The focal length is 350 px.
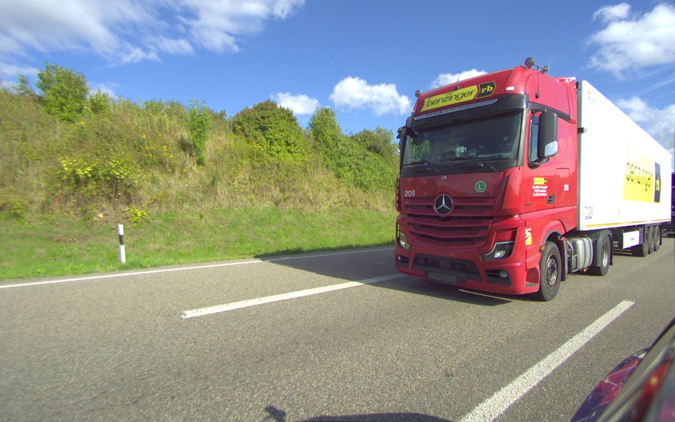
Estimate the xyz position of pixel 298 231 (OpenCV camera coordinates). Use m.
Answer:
(-1.61, 1.11, 16.27)

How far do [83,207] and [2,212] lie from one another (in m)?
2.07

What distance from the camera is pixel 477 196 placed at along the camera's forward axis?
555 cm

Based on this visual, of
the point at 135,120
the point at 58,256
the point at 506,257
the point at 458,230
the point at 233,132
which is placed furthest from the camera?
the point at 233,132

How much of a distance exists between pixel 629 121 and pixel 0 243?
1751cm

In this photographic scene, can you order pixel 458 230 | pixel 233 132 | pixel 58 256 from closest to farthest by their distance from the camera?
pixel 458 230 → pixel 58 256 → pixel 233 132

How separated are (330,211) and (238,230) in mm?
6309

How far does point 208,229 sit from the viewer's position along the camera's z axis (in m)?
14.0

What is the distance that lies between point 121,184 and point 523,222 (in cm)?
1354

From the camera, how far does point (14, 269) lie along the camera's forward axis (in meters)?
7.77

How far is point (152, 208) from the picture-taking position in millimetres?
13893

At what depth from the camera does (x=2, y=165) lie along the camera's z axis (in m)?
12.2

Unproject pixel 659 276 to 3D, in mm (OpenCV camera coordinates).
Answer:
(7487, 1522, 7994)

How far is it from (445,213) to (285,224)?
11.3 meters

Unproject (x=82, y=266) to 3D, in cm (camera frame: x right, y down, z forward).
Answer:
(-611, 140, 853)

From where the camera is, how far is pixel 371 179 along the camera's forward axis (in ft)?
80.8

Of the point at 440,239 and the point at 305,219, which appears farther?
the point at 305,219

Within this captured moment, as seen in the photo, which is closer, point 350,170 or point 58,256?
point 58,256

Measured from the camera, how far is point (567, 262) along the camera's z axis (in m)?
6.29

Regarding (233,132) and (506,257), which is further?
(233,132)

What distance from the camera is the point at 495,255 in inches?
207

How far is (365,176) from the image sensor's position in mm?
23839

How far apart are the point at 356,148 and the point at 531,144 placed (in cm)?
2125
